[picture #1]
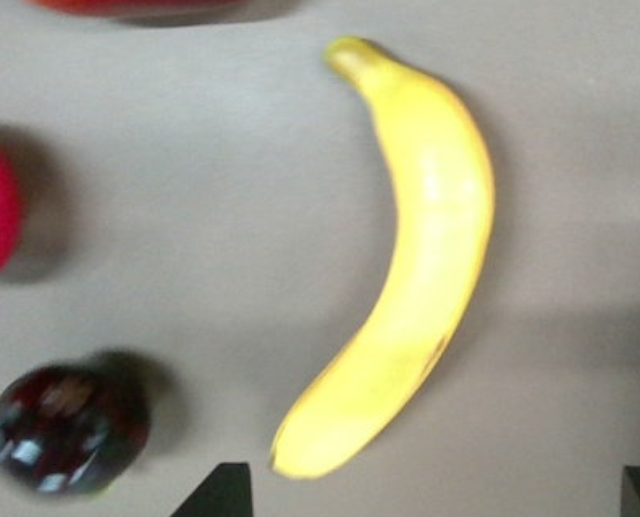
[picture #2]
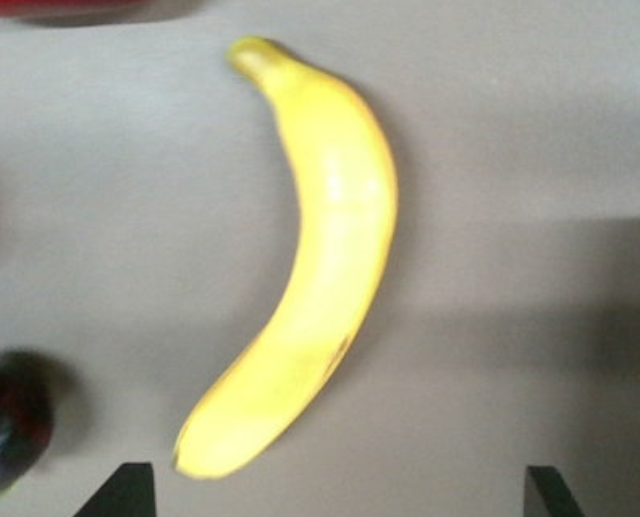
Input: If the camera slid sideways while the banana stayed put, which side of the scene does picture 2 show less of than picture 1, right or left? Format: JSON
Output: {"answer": "left"}
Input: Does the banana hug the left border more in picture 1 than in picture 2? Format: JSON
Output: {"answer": "no"}
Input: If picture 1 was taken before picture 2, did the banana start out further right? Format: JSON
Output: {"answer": "yes"}
